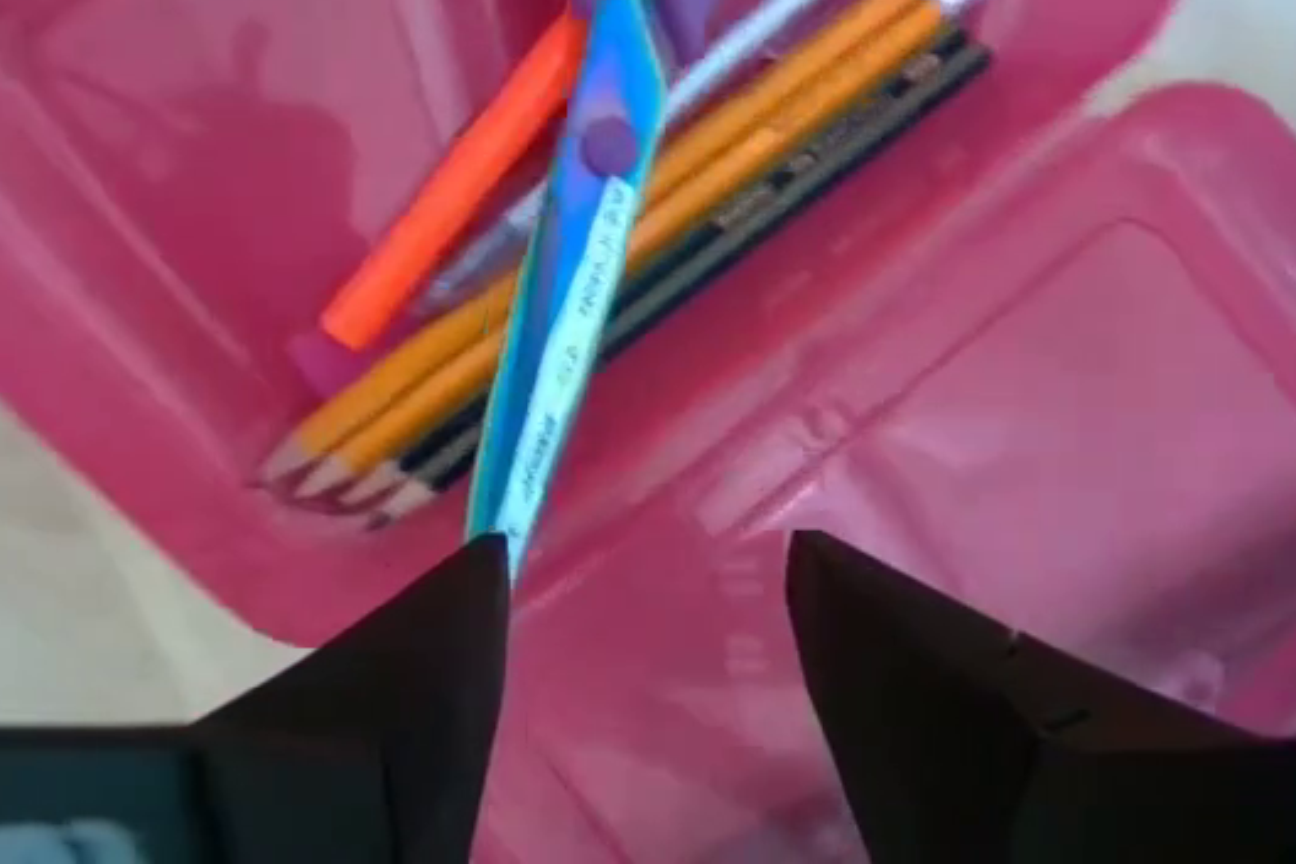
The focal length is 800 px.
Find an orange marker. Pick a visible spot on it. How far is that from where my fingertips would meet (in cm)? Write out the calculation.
Where the fingertips would meet: at (649, 561), depth ≈ 10.9 cm
Orange marker: at (536, 89), depth ≈ 14.2 cm
Forward = object depth - fingertip depth = 14.2 - 10.9 = 3.3 cm
Right of the fingertips ≈ -1.7 cm
Down from the fingertips ≈ -7.8 cm
Total distance = sqrt(forward^2 + right^2 + down^2) = sqrt(3.3^2 + (-1.7)^2 + (-7.8)^2) = 8.6 cm
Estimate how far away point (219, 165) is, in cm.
14.3
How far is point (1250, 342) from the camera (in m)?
0.166
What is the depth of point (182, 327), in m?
0.145
